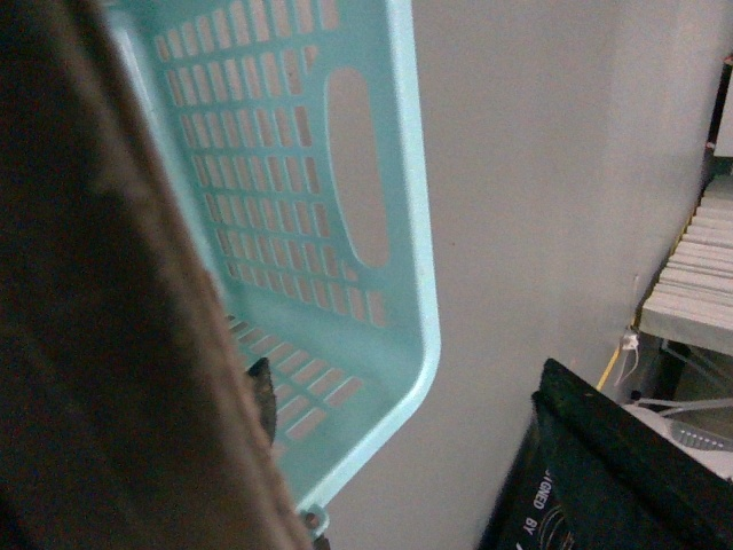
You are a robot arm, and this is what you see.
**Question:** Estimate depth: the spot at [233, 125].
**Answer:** 27.7 cm.

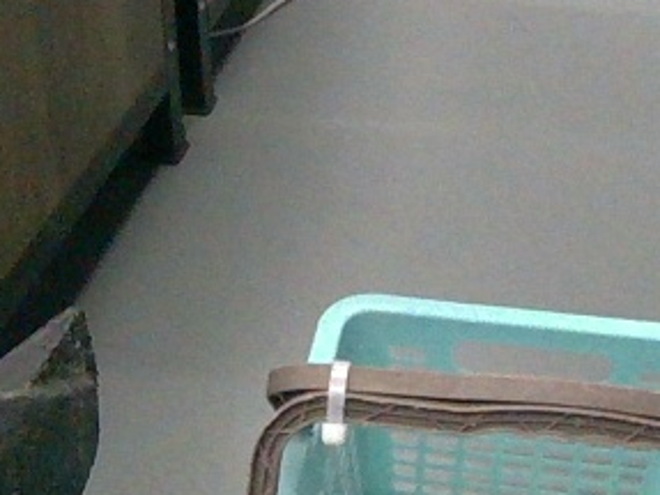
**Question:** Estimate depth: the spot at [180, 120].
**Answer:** 114.6 cm.

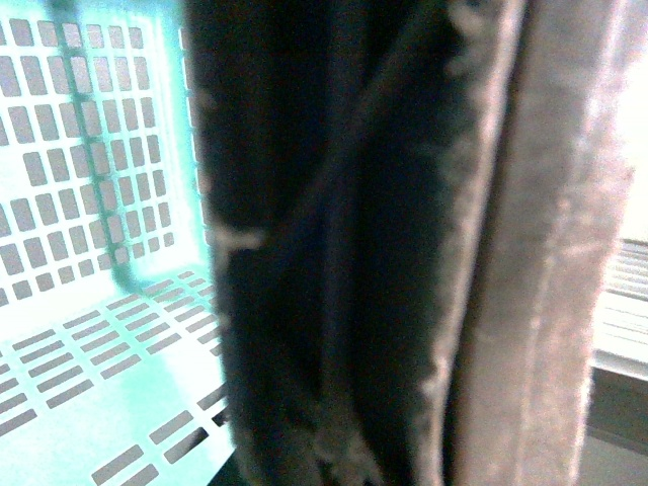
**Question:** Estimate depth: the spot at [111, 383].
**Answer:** 23.8 cm.

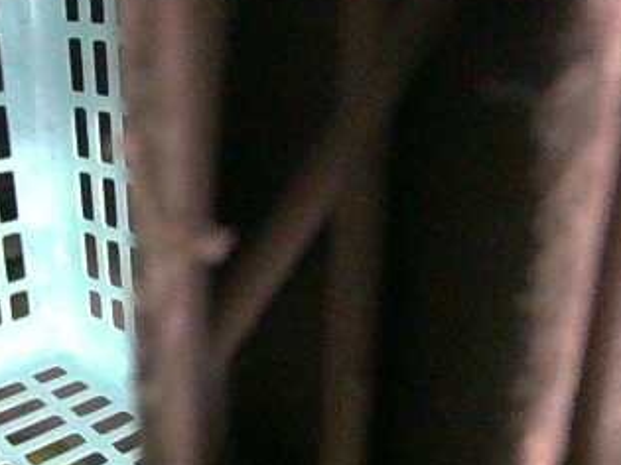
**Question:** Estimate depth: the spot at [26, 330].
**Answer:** 34.8 cm.

